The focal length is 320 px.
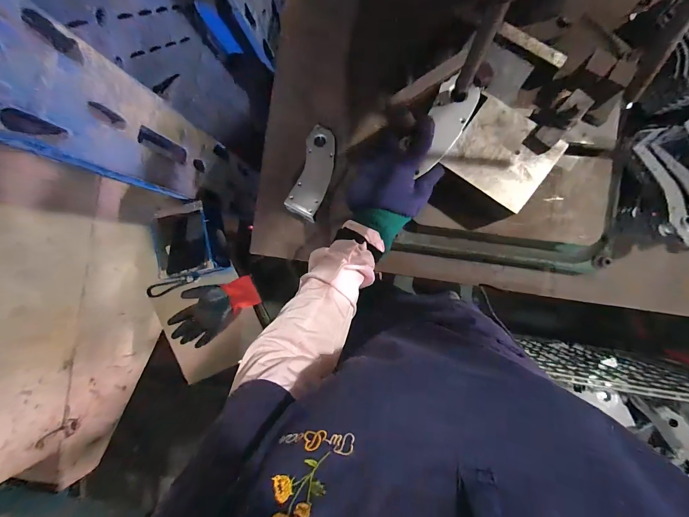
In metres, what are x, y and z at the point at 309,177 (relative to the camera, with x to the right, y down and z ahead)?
(-0.066, -0.154, 0.604)

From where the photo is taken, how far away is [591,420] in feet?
0.687

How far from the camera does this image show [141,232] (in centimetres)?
78.2

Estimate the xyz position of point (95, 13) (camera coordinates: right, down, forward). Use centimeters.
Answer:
(-40.5, -39.8, 51.8)

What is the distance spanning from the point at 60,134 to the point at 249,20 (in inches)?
21.16

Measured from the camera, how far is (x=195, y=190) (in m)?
0.697

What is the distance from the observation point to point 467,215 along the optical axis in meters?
0.524

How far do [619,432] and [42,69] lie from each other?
628 mm

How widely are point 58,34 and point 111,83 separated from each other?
7.6 cm

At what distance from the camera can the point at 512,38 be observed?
470 mm

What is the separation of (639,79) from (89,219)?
3.286 ft

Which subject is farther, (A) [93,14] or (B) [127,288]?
(B) [127,288]

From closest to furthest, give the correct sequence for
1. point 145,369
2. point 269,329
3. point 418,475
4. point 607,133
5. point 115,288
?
point 418,475
point 269,329
point 607,133
point 115,288
point 145,369

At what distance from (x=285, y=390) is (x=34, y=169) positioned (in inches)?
22.60

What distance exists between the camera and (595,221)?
503mm

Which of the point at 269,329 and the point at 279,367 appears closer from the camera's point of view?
the point at 279,367

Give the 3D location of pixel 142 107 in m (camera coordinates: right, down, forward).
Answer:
(-0.319, -0.238, 0.502)

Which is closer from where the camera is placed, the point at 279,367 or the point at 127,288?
the point at 279,367

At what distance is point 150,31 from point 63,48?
32.9 cm

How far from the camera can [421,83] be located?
448 millimetres

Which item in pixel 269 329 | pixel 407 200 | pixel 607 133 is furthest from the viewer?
pixel 607 133

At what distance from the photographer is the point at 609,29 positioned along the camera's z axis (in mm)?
466

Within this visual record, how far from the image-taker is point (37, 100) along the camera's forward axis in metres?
0.363
